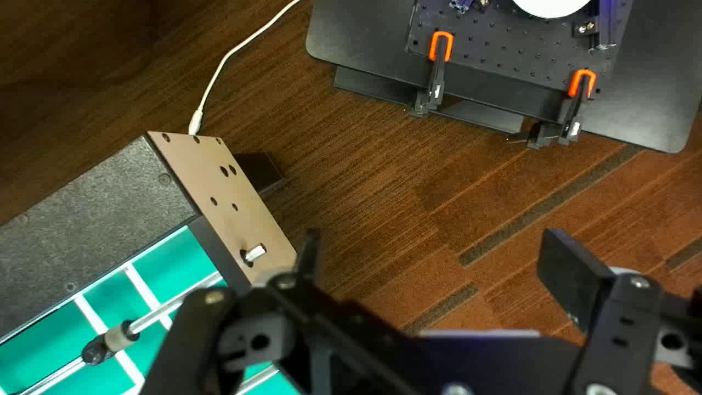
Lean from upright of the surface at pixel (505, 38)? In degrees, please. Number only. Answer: 86
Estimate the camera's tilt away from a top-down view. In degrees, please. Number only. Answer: 4
